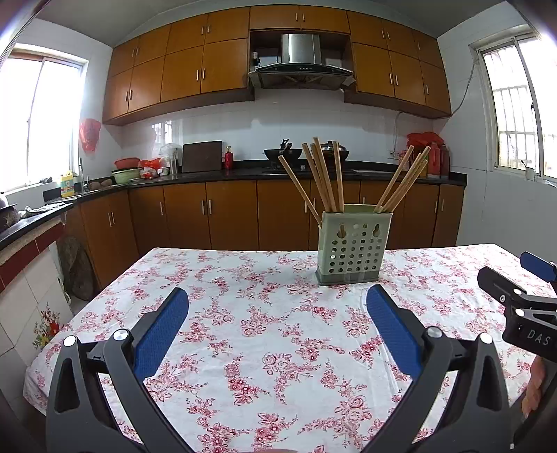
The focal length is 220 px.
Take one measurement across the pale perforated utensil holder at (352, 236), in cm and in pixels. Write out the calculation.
Actual size ≈ 15.5 cm
Edges: (350, 283), (357, 204)
Apparent size = sqrt((357 - 350)^2 + (283 - 204)^2) = 79 px
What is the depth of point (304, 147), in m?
0.288
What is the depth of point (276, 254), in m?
0.517
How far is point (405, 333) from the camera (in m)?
0.067
